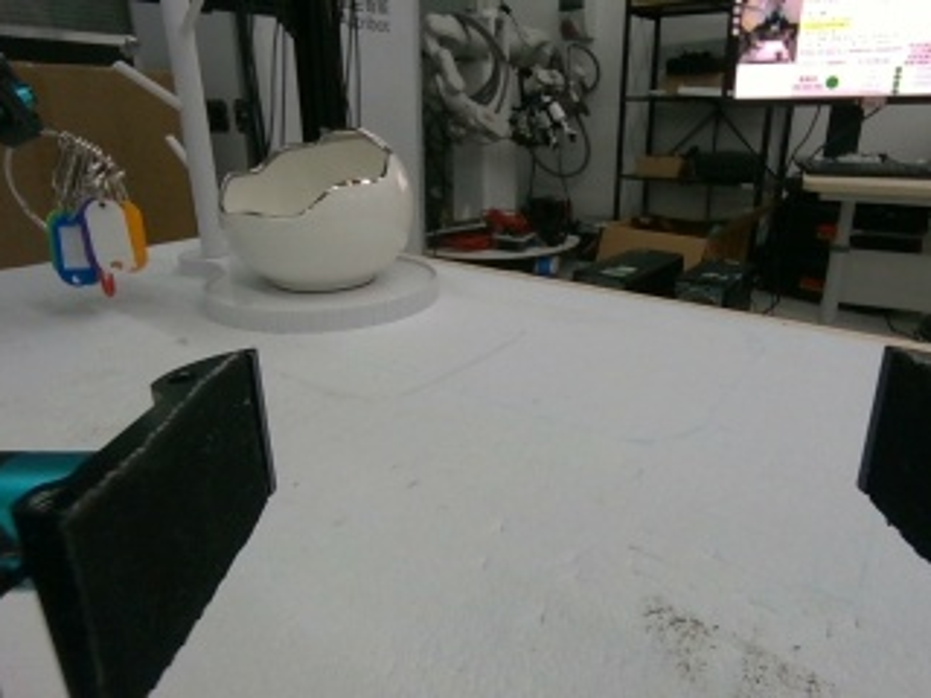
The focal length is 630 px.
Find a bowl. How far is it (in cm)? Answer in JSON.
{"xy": [315, 210], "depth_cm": 38.9}
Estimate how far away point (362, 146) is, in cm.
45.7
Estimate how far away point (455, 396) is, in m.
0.309
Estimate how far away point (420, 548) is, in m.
0.201
